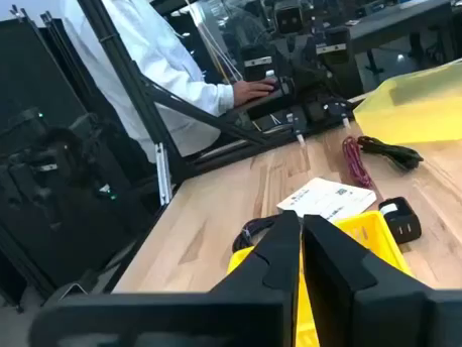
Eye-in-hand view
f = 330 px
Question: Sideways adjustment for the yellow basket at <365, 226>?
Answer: 81 millimeters right

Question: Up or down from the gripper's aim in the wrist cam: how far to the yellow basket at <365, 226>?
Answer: 109 millimeters down

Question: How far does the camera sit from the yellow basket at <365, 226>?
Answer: approximately 318 millimeters

